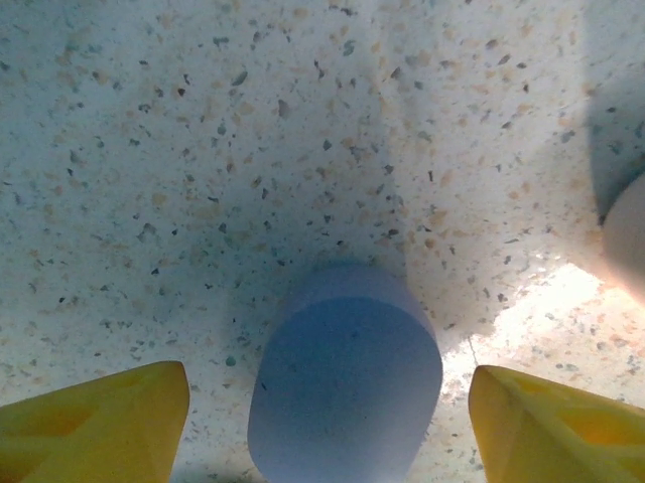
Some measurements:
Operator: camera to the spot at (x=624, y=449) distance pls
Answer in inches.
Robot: About 2.3in from the camera.
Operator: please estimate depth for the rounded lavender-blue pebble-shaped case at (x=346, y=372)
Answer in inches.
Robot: Roughly 3.2in from the viewpoint.
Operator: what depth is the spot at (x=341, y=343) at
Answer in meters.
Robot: 0.080m or so.
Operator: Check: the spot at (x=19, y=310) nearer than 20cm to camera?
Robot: Yes
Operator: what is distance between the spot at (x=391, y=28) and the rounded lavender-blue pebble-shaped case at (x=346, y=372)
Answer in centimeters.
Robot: The distance is about 7.4cm.
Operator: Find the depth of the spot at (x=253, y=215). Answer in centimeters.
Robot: 9.9cm, roughly.
